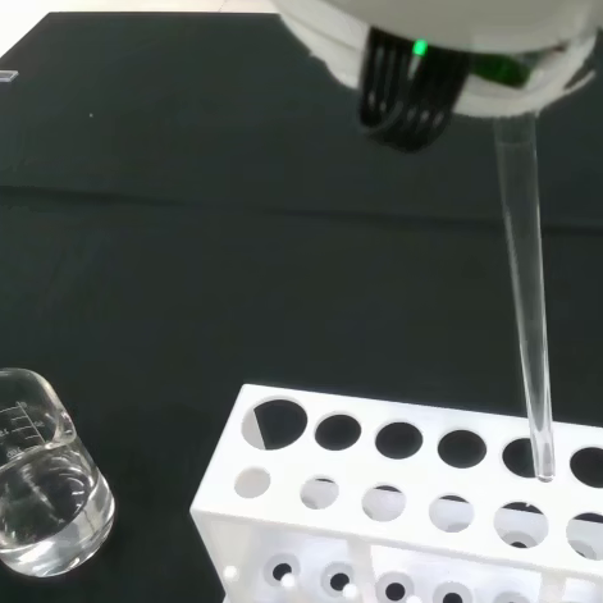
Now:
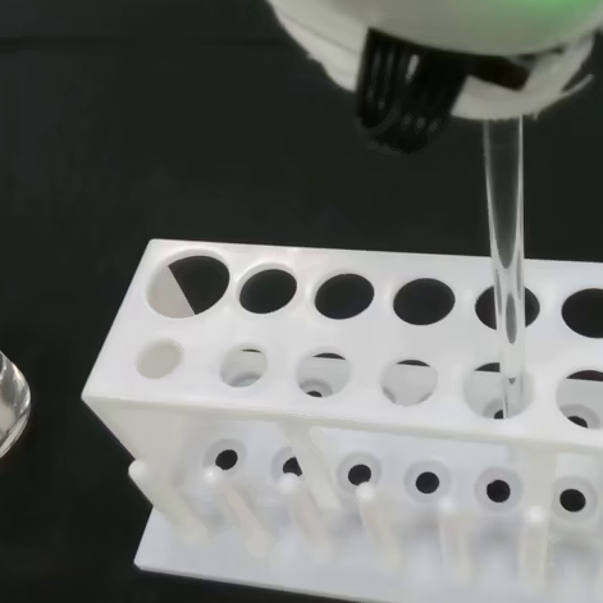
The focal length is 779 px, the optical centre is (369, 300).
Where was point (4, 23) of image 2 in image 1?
[95, 181]
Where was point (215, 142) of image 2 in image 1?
[275, 297]
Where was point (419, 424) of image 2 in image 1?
[459, 548]
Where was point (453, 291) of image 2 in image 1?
[485, 442]
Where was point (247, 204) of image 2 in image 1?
[302, 351]
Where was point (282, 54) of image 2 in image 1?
[332, 226]
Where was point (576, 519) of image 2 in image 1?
out of view
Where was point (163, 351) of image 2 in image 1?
[255, 476]
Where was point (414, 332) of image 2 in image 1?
[454, 473]
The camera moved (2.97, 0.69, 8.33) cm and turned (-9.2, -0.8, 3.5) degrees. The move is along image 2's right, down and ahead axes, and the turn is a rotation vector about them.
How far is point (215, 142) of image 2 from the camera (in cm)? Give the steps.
In image 1: (275, 297)
Lens distortion: small
Without the rotation = (275, 297) rotated by (9.2, 0.8, -3.5) degrees = (281, 176)
Shift in x = 281 - 215 = 66 px
Pixels from centre = 281 - 369 = -88 px
Depth = (focal length * move right - pixels from centre * move ahead) / shift = (779 * 2.97 - (-88) * 8.33) / 66 = (2313.63 - (-733.04)) / 66 = 3046.67 / 66 = 46.2 cm
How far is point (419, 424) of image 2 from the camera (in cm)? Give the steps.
In image 1: (459, 548)
Lens distortion: small
Without the rotation = (459, 548) rotated by (9.2, 0.8, -3.5) degrees = (477, 410)
Shift in x = 477 - 419 = 58 px
Pixels from centre = 477 - 369 = 108 px
Depth = (focal length * move right - pixels from centre * move ahead) / shift = (779 * 2.97 - 108 * 8.33) / 58 = (2313.63 - 899.64) / 58 = 1413.99 / 58 = 24.4 cm
